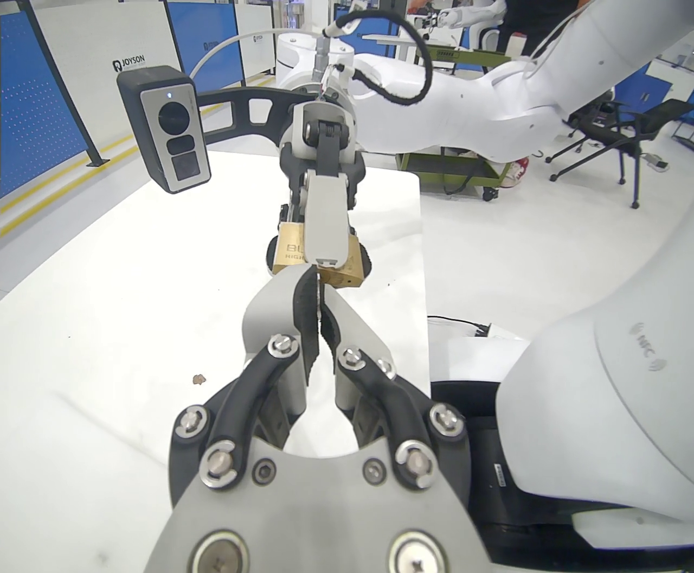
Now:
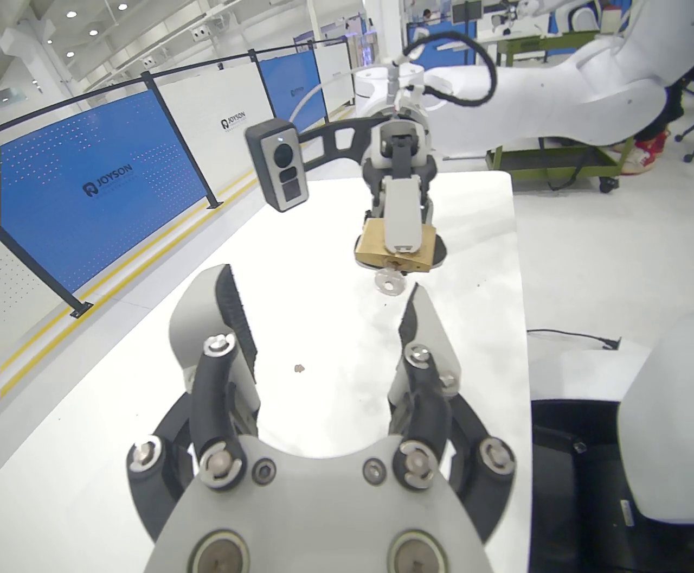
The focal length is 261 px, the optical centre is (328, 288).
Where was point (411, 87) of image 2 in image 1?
[340, 66]
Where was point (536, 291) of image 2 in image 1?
[429, 282]
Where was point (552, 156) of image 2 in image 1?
[449, 163]
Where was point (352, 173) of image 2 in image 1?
[264, 151]
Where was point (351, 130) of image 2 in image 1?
[268, 102]
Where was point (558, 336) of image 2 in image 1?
[444, 321]
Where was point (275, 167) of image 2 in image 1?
[161, 133]
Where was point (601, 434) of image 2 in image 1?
[477, 408]
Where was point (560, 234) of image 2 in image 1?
[450, 233]
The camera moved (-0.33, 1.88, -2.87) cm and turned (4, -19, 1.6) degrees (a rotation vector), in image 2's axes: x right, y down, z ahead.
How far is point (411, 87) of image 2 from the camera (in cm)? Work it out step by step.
Same point in image 1: (340, 66)
Lens distortion: too large to triangulate
Estimated depth ≈ 22.2 cm
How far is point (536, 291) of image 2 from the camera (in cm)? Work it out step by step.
Same point in image 1: (429, 282)
Lens distortion: too large to triangulate
Estimated depth ≈ 105.8 cm
